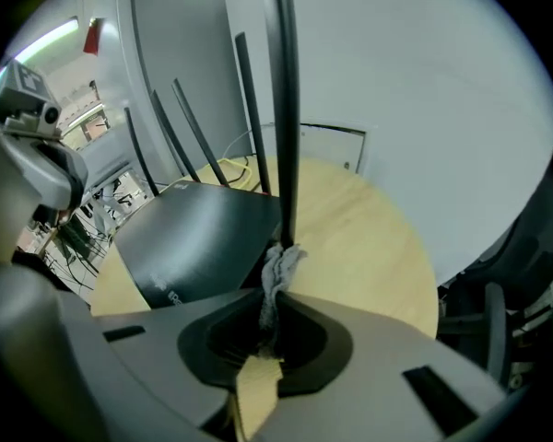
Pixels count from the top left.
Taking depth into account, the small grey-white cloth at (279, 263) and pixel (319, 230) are 8.9 centimetres apart.
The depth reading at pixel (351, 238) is 16.8 centimetres.
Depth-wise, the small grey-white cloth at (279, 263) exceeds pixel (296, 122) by 5.4 centimetres.
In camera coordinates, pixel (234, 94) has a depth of 50.3 centimetres.
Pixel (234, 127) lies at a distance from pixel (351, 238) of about 70.1 centimetres.
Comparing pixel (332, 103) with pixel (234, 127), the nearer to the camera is pixel (332, 103).
